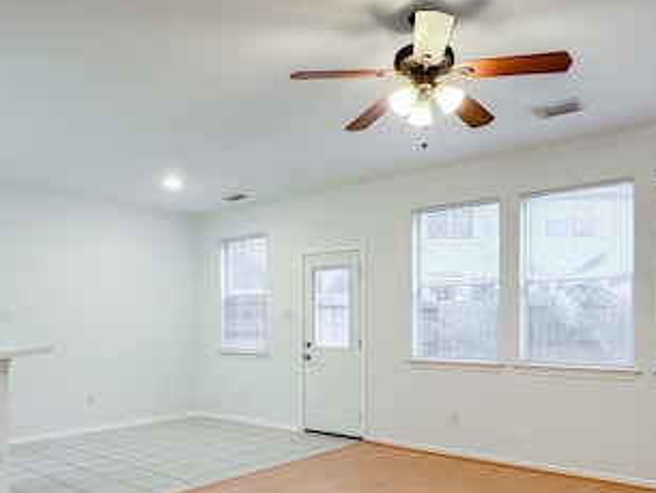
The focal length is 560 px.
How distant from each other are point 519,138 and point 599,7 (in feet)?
6.37

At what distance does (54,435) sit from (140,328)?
165 centimetres

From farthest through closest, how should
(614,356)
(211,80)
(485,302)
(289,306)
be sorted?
(289,306) > (485,302) > (614,356) > (211,80)

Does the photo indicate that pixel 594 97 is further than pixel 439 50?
Yes

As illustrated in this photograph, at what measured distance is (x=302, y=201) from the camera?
265 inches

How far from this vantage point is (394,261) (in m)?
5.82

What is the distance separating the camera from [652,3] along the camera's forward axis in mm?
2783

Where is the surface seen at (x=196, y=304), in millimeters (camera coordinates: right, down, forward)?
(-1841, 874, 7776)

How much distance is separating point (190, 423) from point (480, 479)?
13.0ft

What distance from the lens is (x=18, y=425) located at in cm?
572

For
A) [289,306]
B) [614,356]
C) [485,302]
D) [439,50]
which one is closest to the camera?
[439,50]

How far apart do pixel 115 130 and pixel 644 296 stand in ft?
13.9

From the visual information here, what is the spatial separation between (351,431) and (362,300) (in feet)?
4.75

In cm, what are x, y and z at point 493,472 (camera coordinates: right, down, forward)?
(140, 194, 451)

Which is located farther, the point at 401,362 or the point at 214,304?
the point at 214,304

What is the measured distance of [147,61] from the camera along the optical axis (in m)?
3.34

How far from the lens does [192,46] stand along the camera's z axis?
3.17 meters

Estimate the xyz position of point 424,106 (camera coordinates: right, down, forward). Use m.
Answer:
(0.49, -0.68, 2.99)

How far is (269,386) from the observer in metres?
6.82

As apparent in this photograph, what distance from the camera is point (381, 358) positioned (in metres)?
5.79

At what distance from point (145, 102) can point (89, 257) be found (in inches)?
133

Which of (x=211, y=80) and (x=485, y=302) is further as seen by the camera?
(x=485, y=302)

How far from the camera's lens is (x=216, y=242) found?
768 centimetres
